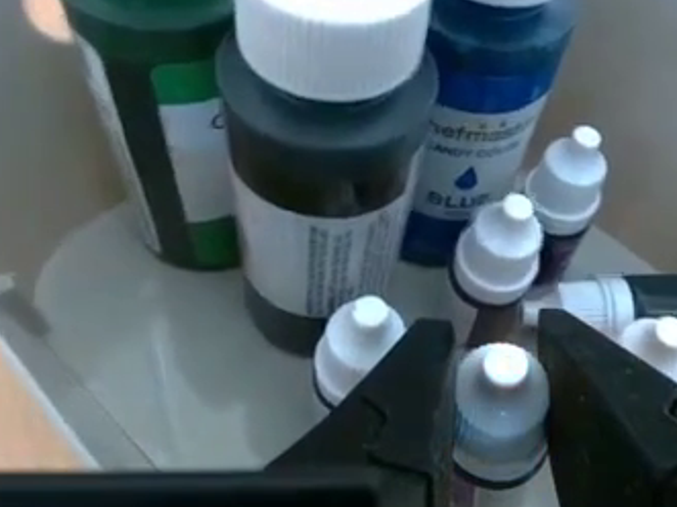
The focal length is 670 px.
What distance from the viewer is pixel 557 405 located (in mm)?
87

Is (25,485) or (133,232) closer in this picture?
(25,485)

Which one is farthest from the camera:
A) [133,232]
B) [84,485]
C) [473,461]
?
[133,232]

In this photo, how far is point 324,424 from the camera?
0.069 metres

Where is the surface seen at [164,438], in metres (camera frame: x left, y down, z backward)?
(0.033, 0.036, -0.135)

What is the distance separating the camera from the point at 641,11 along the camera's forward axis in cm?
14.3

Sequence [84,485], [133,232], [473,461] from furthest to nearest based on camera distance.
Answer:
[133,232], [473,461], [84,485]

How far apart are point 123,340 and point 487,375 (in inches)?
3.45

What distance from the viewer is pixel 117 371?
14.3cm

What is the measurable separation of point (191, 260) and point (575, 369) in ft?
0.320

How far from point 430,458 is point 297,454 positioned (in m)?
0.012

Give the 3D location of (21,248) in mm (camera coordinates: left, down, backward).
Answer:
(70, -2, -159)

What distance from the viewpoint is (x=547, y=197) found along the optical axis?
119mm

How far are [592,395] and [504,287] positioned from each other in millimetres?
39

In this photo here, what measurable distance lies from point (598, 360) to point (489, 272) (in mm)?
32

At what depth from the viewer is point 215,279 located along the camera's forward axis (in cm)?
15.2

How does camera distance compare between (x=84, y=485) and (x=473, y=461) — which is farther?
(x=473, y=461)

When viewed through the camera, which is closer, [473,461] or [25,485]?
[25,485]

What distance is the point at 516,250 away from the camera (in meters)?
0.108

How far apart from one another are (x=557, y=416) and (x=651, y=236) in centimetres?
9.8

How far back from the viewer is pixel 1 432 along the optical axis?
140mm

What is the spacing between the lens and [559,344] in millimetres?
88

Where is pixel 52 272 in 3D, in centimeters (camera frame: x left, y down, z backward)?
(6.4, 0.4, -16.0)
